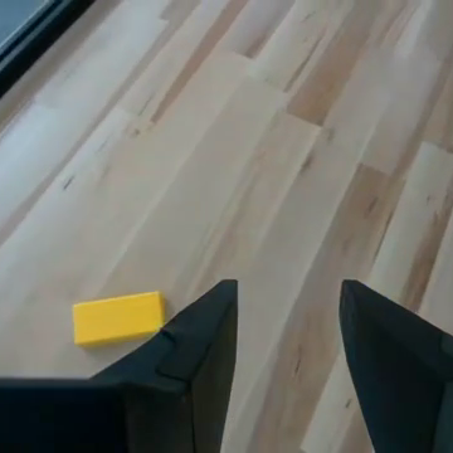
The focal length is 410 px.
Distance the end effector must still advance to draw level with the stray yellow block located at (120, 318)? 0.151 metres
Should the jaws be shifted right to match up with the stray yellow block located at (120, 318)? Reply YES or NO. NO
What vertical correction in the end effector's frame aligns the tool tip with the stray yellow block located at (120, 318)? 0.101 metres down
